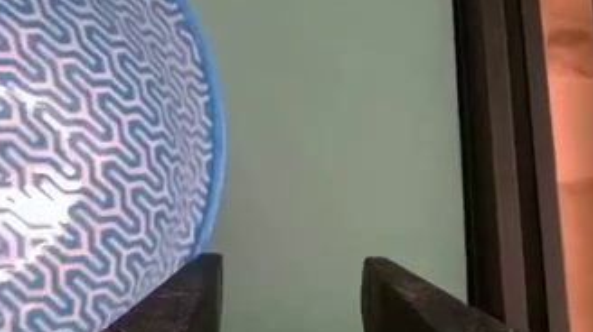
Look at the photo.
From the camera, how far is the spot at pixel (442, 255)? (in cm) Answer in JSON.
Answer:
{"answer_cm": 19.2}
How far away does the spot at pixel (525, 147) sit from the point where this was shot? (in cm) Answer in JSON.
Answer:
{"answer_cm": 19.8}
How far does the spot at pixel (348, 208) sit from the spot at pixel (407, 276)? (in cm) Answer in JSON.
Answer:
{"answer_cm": 9.2}
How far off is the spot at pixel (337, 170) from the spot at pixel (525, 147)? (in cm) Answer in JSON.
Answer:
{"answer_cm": 6.2}
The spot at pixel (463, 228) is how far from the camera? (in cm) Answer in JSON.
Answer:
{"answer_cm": 19.6}
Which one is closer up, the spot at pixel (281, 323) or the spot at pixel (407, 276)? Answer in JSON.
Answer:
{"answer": "spot at pixel (407, 276)"}
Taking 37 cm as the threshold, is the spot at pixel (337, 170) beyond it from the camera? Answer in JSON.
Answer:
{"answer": false}
